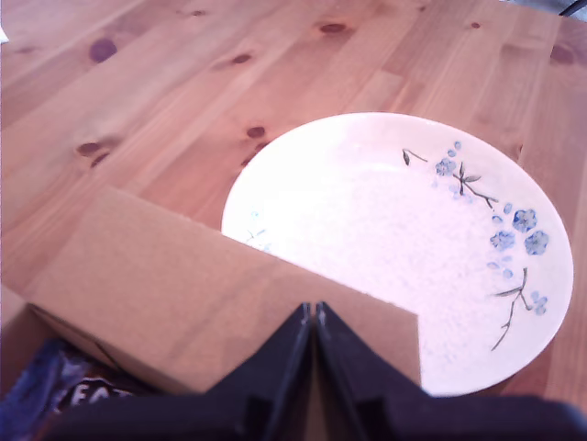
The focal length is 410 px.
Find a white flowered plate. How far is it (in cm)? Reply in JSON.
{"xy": [398, 207], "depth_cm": 28.1}
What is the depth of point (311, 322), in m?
0.118
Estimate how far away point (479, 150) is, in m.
0.278
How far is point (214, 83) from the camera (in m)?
0.377
